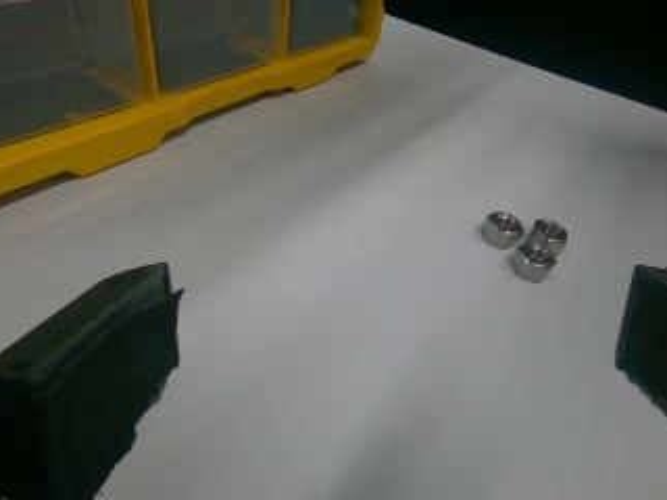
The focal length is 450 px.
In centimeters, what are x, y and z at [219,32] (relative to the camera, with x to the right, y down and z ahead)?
(-7.6, -14.7, 30.8)

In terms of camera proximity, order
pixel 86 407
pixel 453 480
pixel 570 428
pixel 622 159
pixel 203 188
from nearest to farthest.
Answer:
1. pixel 86 407
2. pixel 453 480
3. pixel 570 428
4. pixel 203 188
5. pixel 622 159

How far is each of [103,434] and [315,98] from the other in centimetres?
34.8

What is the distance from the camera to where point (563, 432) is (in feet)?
0.610

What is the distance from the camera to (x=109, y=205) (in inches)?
9.88

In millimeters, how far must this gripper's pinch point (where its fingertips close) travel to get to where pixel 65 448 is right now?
75

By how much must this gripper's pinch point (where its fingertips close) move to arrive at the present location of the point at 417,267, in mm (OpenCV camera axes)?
(31, 2, 136)

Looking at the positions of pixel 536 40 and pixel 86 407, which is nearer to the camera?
pixel 86 407

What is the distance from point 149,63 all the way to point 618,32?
1259 millimetres

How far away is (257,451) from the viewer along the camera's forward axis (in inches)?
6.53

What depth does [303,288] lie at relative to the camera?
0.741ft

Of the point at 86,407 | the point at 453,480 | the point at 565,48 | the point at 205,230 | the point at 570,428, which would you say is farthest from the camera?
the point at 565,48

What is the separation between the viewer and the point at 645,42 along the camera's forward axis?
1.088 metres

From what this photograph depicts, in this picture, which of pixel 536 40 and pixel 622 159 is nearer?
pixel 622 159

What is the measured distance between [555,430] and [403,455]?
6.9cm

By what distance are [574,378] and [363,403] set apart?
0.103 metres

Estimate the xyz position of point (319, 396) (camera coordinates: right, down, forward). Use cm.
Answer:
(-0.5, 6.0, 18.5)

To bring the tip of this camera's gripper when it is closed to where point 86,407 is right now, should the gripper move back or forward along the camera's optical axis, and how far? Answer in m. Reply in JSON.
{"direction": "back", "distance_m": 0.046}

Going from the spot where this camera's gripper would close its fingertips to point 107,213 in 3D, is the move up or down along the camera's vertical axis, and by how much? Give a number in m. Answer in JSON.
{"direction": "up", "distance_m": 0.027}

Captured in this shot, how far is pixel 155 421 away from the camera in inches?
6.64

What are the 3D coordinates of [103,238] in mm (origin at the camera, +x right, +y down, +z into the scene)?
(-115, -6, 233)

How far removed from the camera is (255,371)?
0.622ft

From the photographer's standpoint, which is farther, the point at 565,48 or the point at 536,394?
the point at 565,48

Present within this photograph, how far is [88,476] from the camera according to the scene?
0.067m

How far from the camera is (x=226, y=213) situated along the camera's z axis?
260 mm

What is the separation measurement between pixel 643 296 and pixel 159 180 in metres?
0.256

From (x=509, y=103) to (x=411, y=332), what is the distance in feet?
1.047
